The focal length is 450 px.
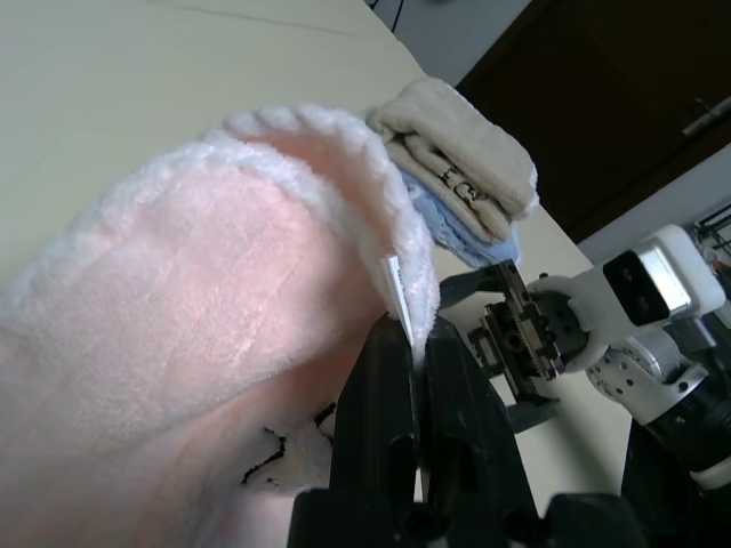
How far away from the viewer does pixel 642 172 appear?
6.232ft

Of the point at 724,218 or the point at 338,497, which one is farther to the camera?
the point at 724,218

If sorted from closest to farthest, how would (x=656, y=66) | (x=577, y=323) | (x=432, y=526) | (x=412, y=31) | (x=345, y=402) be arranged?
(x=432, y=526) → (x=345, y=402) → (x=577, y=323) → (x=656, y=66) → (x=412, y=31)

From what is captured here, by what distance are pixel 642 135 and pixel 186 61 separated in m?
1.990

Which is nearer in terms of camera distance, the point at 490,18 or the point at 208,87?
the point at 208,87

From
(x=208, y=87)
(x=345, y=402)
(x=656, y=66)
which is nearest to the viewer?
(x=345, y=402)

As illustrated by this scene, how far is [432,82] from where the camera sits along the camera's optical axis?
463mm

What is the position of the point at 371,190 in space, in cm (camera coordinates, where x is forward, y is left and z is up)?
(11.0, -0.2, 2.2)

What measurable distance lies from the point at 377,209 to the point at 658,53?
2.101 meters

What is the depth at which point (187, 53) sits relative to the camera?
0.378m

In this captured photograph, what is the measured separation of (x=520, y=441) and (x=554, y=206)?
2047 mm

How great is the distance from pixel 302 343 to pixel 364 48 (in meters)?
0.604

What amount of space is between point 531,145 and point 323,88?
73.58 inches

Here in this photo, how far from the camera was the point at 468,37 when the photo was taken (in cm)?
210.7

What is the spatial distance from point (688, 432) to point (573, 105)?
1967 mm

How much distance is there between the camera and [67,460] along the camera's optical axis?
0.355 feet

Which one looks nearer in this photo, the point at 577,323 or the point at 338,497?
the point at 338,497

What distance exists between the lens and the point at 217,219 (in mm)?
109

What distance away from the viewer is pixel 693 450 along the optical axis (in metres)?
0.297

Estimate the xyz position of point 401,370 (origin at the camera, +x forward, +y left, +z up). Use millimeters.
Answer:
(89, -7, -18)

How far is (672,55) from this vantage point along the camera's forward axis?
1662 millimetres

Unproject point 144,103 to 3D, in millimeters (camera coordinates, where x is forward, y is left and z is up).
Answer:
(317, 156, 124)

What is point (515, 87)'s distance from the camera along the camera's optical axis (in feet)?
6.696
